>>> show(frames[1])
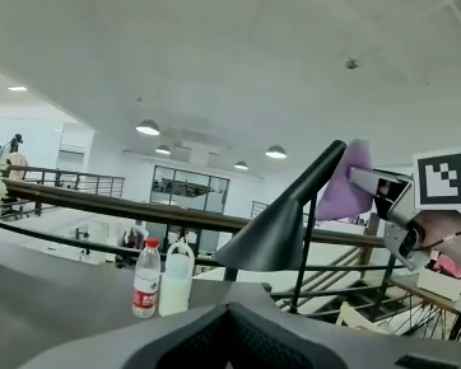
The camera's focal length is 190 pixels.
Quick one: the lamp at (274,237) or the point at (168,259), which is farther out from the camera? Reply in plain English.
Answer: The farther one is the point at (168,259).
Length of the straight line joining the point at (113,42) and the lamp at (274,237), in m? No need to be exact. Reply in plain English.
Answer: Looks like 3.7 m.
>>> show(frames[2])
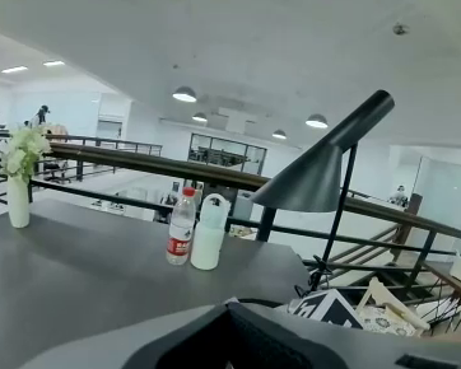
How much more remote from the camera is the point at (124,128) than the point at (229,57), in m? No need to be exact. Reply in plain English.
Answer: The point at (124,128) is farther by 1.0 m.
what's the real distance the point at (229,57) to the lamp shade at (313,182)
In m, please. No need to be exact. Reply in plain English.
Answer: Roughly 4.2 m in a straight line.
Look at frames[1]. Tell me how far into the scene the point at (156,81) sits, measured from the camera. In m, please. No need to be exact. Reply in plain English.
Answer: The point at (156,81) sits about 3.5 m away.
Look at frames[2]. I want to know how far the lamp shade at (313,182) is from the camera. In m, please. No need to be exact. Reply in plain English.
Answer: Roughly 0.3 m from the viewpoint.
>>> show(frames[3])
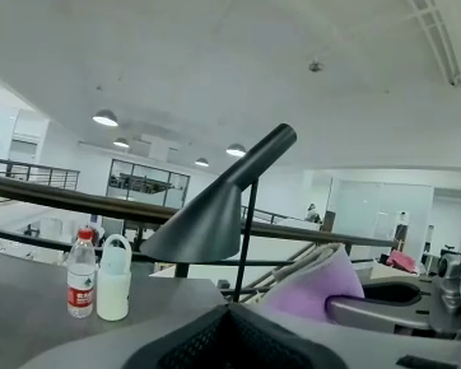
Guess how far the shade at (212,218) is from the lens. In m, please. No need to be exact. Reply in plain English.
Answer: Maybe 0.3 m.
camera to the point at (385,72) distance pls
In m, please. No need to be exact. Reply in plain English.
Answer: Around 2.3 m.
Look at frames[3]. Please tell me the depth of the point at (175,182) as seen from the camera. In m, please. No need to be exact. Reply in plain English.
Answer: Its depth is about 6.5 m.
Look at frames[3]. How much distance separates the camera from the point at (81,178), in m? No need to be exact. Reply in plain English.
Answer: About 4.8 m.
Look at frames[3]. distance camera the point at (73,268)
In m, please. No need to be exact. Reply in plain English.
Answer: Roughly 0.3 m.
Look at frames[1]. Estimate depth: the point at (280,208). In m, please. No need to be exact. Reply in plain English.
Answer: The depth is 0.3 m.
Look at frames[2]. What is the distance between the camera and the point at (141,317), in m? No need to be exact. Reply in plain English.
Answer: 0.3 m from the camera.
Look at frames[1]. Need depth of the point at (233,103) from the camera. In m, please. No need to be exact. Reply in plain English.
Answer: Around 4.1 m.
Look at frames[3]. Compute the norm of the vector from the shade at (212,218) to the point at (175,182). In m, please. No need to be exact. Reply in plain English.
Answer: Estimated: 6.5 m.
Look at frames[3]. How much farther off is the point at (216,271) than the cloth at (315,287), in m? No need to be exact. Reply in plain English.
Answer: My estimate is 2.5 m.
